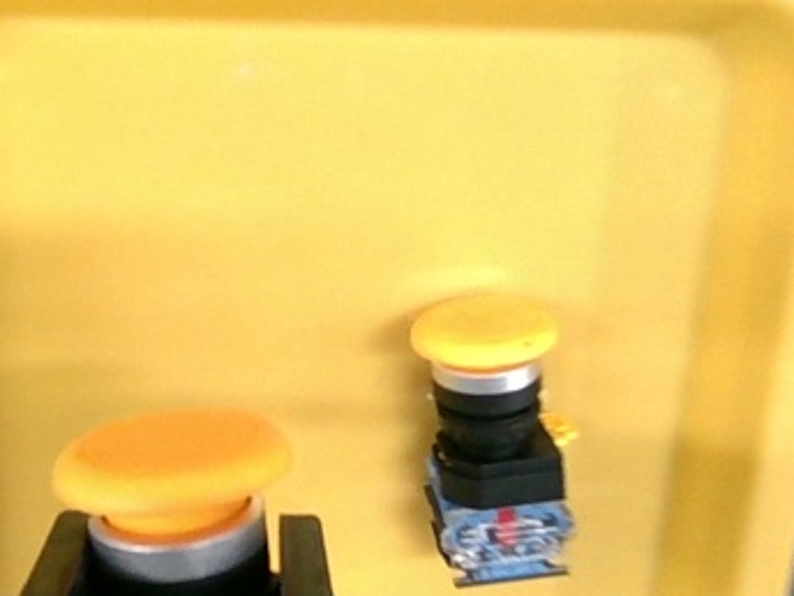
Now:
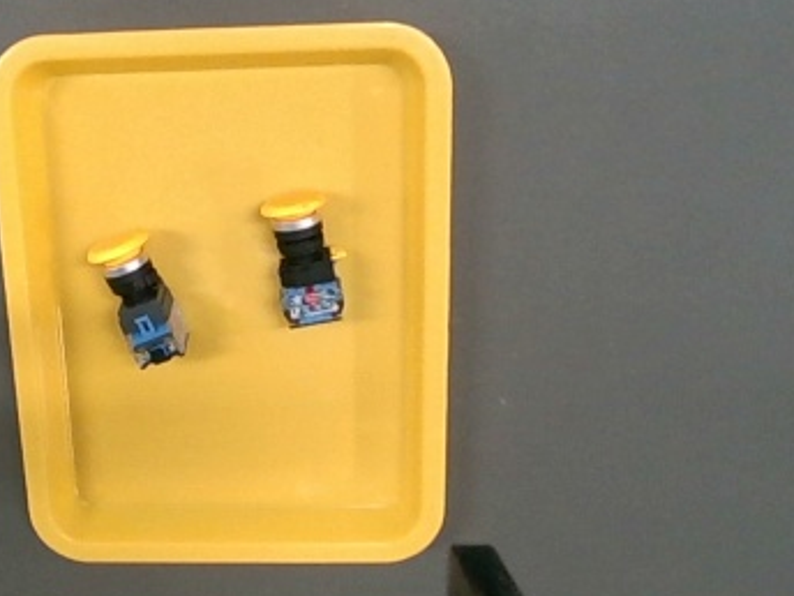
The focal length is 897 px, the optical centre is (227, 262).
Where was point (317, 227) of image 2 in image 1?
[532, 389]
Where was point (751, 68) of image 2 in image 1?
out of view
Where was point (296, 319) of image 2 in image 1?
[471, 569]
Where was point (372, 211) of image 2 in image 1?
[628, 340]
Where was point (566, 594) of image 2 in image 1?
out of view
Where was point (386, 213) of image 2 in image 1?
[656, 347]
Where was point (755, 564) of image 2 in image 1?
out of view
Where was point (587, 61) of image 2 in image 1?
out of view
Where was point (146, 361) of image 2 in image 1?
out of view
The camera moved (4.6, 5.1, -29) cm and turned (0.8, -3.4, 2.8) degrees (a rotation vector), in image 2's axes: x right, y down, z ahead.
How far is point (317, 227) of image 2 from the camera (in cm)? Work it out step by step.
Match in image 1: (532, 389)
Lens distortion: small
Corrected for the turn = (532, 389) rotated by (-0.8, 3.4, -2.8) degrees = (600, 388)
Shift in x = 600 - 317 = 283 px
Pixels from centre = 600 - 227 = 373 px
Depth = (focal length * move right - pixels from centre * move ahead) / shift = (897 * 4.6 - 373 * (-29)) / 283 = (4126.2 - (-10817)) / 283 = 14943.2 / 283 = 52.8 cm
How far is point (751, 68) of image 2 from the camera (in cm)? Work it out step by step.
Match in image 1: out of view, so can't triangulate
Depth by eye ~ 50.8 cm
